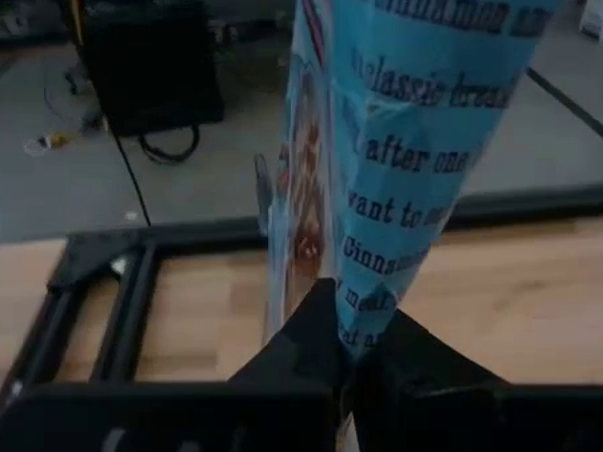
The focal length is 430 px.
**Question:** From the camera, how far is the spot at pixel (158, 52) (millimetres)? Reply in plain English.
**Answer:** The camera sees the spot at pixel (158, 52) at a depth of 2005 millimetres.

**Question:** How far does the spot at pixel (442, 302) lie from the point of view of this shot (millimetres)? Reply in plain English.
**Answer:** Relative to the camera, the spot at pixel (442, 302) sits at a depth of 315 millimetres.

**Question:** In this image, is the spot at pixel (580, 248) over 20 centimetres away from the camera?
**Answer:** Yes.

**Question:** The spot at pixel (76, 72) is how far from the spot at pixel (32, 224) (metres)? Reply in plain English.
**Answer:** The direct distance between the spot at pixel (32, 224) and the spot at pixel (76, 72) works out to 1.545 metres.

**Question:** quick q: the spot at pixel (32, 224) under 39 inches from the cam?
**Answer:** No.

